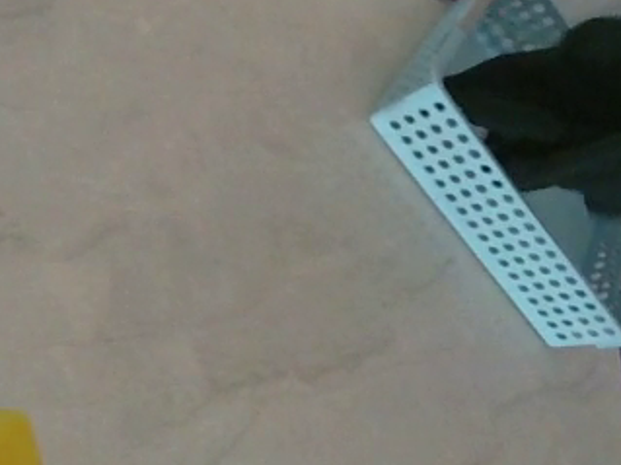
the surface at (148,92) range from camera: 468 mm
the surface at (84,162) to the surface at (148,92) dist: 64 mm
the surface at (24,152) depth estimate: 413 mm
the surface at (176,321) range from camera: 448 mm
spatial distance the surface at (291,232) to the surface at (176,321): 105 mm
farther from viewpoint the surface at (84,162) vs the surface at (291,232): The surface at (291,232)
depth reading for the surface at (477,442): 586 mm
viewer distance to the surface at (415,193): 603 mm
